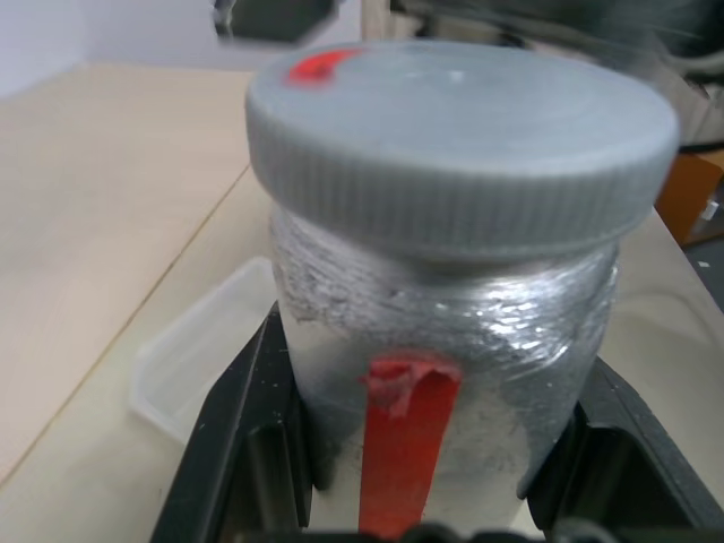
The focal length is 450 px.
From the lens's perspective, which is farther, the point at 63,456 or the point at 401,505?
the point at 63,456

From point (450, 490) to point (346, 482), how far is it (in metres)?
0.01

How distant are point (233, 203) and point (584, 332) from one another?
1.220 ft

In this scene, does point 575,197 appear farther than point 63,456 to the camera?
No

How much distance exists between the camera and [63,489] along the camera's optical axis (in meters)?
0.21

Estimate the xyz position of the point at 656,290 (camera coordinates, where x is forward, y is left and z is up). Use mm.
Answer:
(307, -205, -12)

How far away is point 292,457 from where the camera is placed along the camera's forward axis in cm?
6.3

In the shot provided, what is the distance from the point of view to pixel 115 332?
10.99 inches

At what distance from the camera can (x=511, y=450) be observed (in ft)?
0.20

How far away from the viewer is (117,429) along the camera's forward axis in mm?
228

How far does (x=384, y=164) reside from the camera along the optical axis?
0.05 m

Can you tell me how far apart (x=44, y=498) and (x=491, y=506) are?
0.23m

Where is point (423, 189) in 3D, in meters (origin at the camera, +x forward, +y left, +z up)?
(0.048, -0.007, 0.009)

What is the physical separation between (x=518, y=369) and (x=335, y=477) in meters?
0.03

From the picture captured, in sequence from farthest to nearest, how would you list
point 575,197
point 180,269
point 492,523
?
1. point 180,269
2. point 492,523
3. point 575,197

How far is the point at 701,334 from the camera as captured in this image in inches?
10.86

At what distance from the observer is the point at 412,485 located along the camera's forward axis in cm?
6.2
